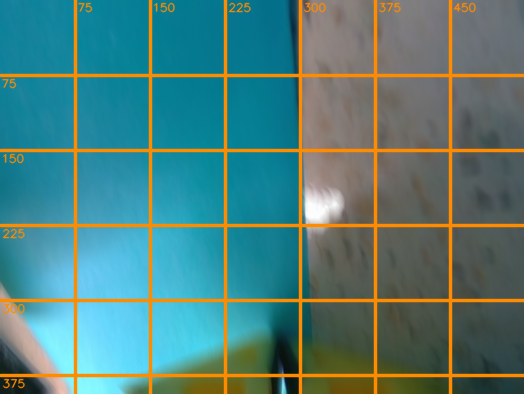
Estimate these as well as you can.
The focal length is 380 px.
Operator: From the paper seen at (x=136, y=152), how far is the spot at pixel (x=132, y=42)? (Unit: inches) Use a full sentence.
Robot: The spot at pixel (x=132, y=42) lies at a distance from the paper seen at (x=136, y=152) of about 0.8 in.
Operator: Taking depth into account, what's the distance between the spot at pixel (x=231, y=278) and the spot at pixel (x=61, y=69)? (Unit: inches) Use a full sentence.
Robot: The real-world distance between the spot at pixel (x=231, y=278) and the spot at pixel (x=61, y=69) is approximately 2.2 in.
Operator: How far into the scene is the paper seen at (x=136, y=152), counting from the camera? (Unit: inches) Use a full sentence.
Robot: The camera's distance to the paper seen at (x=136, y=152) comes out to 3.1 in.
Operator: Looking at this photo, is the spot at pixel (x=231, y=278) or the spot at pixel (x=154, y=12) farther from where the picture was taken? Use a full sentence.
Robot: Of the spot at pixel (x=231, y=278) and the spot at pixel (x=154, y=12), the one farther from the camera is the spot at pixel (x=231, y=278).
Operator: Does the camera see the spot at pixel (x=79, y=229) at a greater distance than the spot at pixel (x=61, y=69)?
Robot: yes
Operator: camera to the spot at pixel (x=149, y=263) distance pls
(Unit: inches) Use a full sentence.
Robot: As far as I can tell, the spot at pixel (x=149, y=263) is 3.7 in from the camera.
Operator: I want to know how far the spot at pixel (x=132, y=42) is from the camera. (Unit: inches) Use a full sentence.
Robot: From the viewpoint of this photo, the spot at pixel (x=132, y=42) is 2.7 in away.
